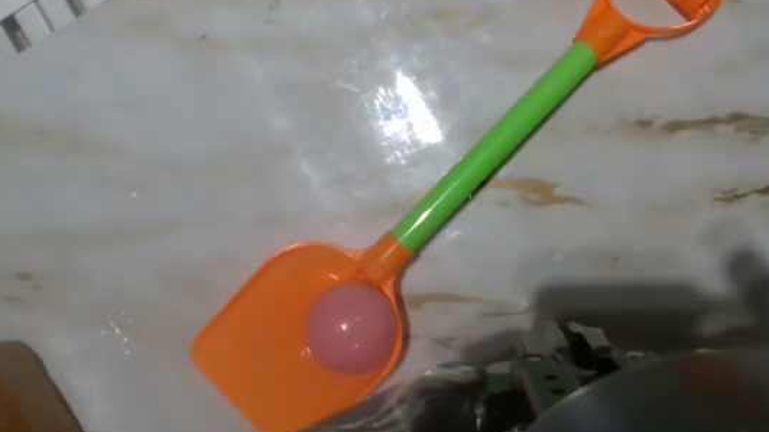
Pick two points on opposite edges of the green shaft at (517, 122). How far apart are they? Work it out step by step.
Real span ≈ 16.6 cm
Endpoints: (401, 243), (590, 48)
Span in pixels = √((590 − 401)² + (243 − 48)²) = 272 px
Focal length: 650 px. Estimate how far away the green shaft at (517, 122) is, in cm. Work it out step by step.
Depth = focal length × real span / span in pixels = 650 × 16.6 / 272 = 39.7 cm
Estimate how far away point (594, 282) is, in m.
0.423
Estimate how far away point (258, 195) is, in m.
0.425
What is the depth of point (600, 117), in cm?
42.1
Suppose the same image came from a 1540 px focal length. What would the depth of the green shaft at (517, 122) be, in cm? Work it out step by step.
Depth = focal length × real span / span in pixels = 1540 × 16.6 / 272 = 94.0 cm
